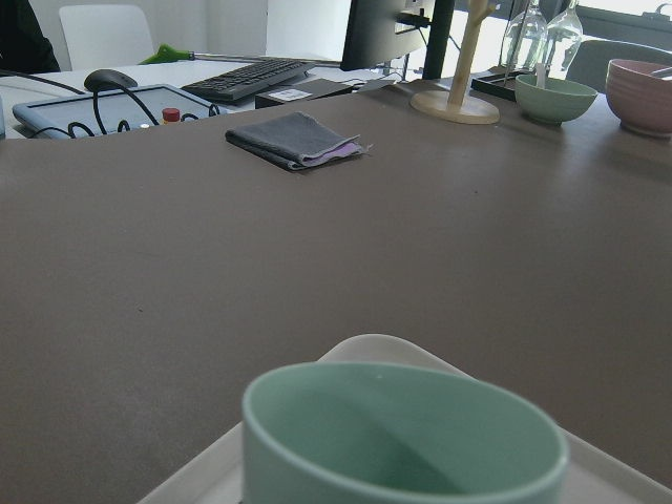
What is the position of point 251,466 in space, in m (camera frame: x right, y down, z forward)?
(-0.020, 0.050, 0.116)

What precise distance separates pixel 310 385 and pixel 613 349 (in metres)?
0.264

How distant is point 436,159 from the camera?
60.9 centimetres

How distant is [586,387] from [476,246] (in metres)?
0.164

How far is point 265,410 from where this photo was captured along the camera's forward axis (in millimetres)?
145

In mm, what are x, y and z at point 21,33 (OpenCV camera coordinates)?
(-807, -569, 1242)

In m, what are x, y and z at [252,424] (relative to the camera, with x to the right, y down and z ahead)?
(-0.021, 0.042, 0.120)

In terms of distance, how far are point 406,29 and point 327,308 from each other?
0.873 meters

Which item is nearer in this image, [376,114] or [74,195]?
[74,195]

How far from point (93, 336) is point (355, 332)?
0.157m

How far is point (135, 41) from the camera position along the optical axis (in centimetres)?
191.6

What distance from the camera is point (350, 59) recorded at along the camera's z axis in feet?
2.766

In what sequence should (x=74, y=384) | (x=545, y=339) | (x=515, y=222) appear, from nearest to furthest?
(x=74, y=384), (x=545, y=339), (x=515, y=222)

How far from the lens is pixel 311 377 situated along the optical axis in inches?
6.12

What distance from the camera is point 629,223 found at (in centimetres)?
51.1

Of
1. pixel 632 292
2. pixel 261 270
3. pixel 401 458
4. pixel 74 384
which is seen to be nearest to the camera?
pixel 401 458

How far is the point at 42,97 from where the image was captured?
3.063ft

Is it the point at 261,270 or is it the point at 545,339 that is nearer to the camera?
the point at 545,339

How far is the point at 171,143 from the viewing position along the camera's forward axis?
0.552m

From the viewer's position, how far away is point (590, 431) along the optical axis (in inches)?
10.53

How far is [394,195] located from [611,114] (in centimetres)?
66.5

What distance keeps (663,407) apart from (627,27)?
2439 millimetres

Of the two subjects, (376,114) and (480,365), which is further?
(376,114)
